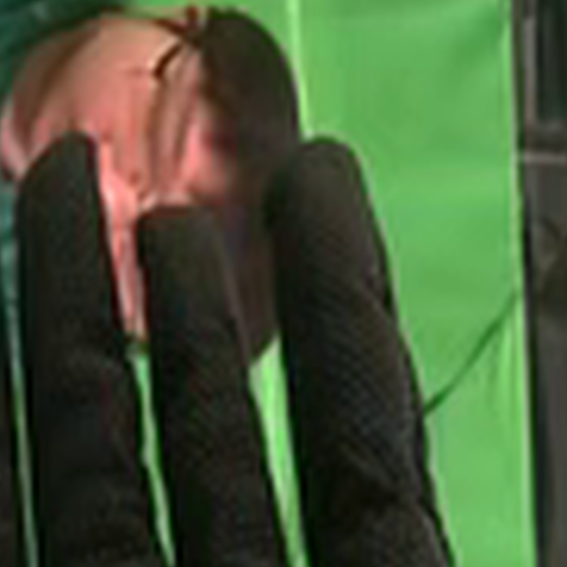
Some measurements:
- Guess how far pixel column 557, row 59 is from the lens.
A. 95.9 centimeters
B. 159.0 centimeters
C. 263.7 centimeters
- C
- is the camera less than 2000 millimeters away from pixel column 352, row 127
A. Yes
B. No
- A
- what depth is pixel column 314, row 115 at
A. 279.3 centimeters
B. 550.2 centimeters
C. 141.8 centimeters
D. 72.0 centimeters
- C
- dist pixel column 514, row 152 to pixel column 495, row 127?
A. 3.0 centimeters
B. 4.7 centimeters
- B
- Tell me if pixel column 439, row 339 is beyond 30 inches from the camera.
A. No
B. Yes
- B
